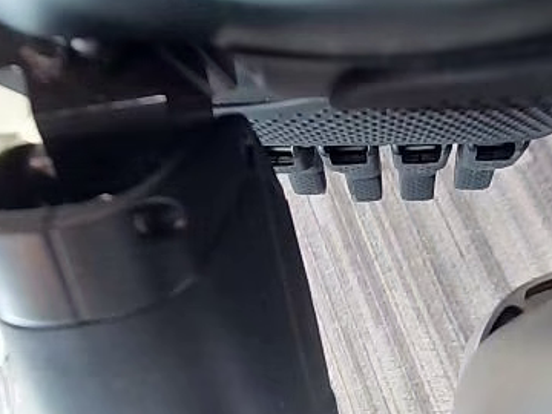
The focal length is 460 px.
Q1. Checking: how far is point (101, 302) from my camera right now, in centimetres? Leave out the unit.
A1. 4.7

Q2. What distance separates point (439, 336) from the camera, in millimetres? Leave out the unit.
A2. 632

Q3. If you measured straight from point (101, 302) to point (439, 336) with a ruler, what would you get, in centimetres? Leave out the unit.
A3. 66.3

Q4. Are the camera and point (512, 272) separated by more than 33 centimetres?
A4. Yes.

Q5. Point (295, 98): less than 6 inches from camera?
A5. Yes.

